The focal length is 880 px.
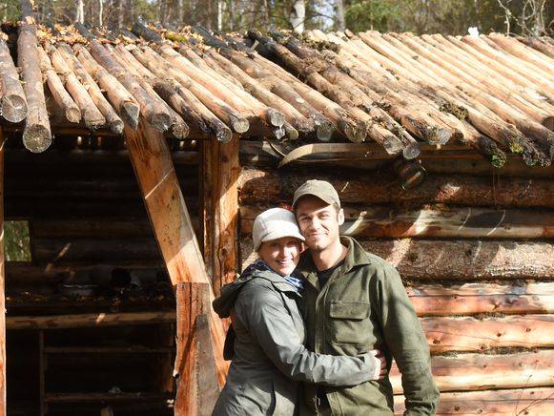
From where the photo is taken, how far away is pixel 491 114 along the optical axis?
271 inches

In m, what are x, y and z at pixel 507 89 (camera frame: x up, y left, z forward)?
(1.08, -2.09, 7.91)

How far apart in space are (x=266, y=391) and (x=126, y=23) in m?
17.5

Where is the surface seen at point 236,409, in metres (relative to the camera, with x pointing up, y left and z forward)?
(-0.95, 0.19, 4.14)

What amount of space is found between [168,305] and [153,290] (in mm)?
312

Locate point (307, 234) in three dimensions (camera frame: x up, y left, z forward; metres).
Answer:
(-0.13, -0.15, 4.29)

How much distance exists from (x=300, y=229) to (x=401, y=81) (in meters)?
3.68

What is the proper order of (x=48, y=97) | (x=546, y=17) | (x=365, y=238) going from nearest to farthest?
(x=48, y=97) → (x=365, y=238) → (x=546, y=17)

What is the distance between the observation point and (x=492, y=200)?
284 inches

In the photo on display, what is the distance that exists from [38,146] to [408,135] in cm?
249

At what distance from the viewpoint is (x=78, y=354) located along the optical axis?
10053mm

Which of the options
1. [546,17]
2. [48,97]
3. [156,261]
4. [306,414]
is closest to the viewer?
[306,414]

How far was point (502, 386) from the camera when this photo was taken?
24.1 feet

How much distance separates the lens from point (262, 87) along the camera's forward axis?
674cm

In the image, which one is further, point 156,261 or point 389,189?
point 156,261

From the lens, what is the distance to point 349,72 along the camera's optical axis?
760 cm

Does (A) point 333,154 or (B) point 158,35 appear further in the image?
(B) point 158,35

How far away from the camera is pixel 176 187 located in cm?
609

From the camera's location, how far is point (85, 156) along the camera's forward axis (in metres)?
9.78

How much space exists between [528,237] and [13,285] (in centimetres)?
552

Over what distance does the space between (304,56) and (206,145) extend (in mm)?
1968

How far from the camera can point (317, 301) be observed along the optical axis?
169 inches

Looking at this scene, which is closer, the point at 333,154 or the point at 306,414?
the point at 306,414
